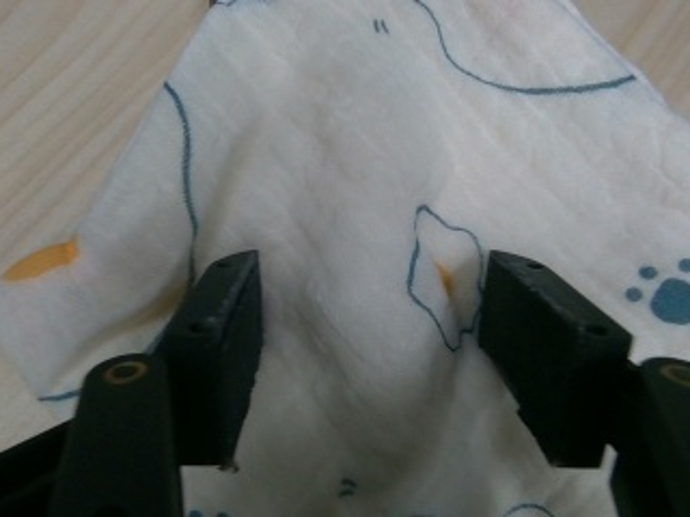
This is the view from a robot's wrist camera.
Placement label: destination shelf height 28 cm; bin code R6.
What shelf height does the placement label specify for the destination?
The label specifies a shelf height of 28 cm.

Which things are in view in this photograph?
A patterned white cloth, a pale wood-grain surface and the dark jaws of a gripper are in view.

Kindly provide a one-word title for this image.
Fabric

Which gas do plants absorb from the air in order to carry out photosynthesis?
Carbon dioxide

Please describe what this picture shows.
The picture shows a white cloth printed with blue lines, a paw print and orange marks, lying on a pale wood-grain surface between the two dark jaws of a gripper.

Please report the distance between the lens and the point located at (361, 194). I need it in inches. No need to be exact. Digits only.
4

